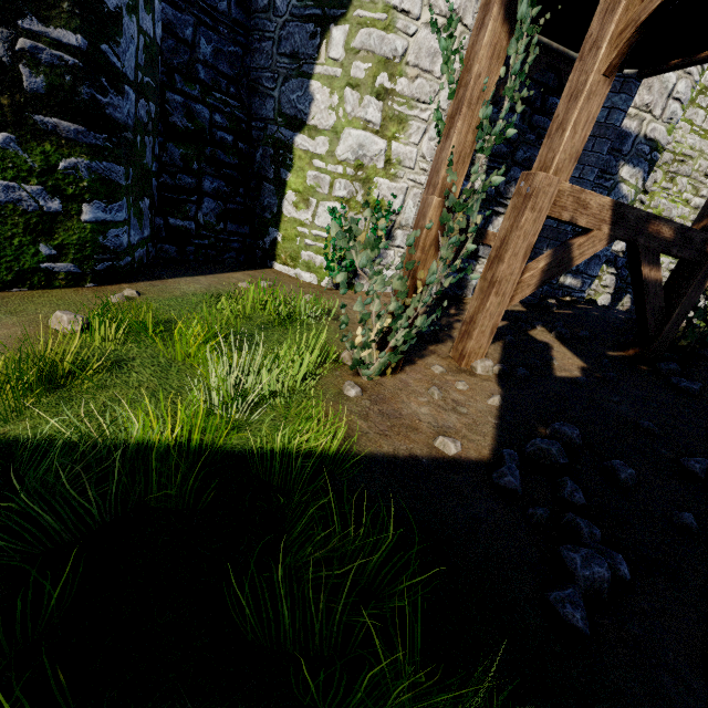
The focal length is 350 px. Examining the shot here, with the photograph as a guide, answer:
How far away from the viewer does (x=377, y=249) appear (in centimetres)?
331

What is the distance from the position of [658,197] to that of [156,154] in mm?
14260

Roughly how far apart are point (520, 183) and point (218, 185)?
5.55m

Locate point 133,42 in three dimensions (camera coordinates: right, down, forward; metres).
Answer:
(-2.68, -3.79, 4.30)

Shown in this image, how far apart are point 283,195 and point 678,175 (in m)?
12.7

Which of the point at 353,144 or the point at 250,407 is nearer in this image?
the point at 250,407

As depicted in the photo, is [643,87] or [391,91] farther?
[643,87]

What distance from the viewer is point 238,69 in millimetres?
6930

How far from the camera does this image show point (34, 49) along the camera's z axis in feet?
10.9

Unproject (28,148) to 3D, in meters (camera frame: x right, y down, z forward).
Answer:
(-3.27, -2.06, 3.55)

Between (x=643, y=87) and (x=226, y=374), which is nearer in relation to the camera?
(x=226, y=374)

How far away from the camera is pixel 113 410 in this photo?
8.66 feet

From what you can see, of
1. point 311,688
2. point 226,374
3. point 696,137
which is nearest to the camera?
point 311,688

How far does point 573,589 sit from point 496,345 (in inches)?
171

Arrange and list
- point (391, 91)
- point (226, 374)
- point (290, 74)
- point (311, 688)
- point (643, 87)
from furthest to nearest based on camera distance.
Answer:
1. point (643, 87)
2. point (290, 74)
3. point (391, 91)
4. point (226, 374)
5. point (311, 688)

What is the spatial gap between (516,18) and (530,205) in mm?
1726

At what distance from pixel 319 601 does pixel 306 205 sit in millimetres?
6856

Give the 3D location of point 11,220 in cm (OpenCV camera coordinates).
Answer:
(-355, -138, 367)

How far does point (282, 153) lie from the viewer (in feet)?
23.4

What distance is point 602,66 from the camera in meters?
3.71

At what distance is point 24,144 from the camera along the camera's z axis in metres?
3.52

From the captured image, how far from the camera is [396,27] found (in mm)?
5836

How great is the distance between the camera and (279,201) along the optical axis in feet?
24.4
